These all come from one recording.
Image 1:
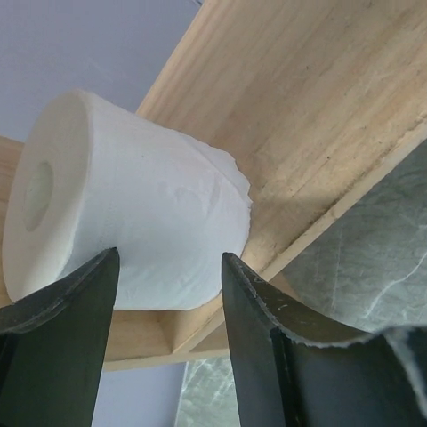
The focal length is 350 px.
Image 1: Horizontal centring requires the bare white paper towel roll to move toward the right.
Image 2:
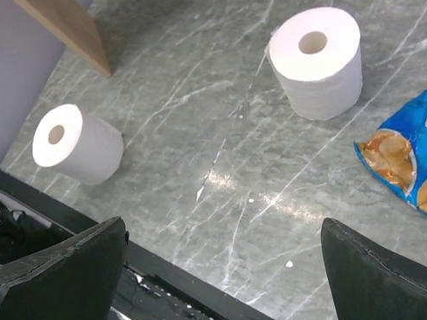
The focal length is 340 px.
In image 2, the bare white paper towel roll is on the right.
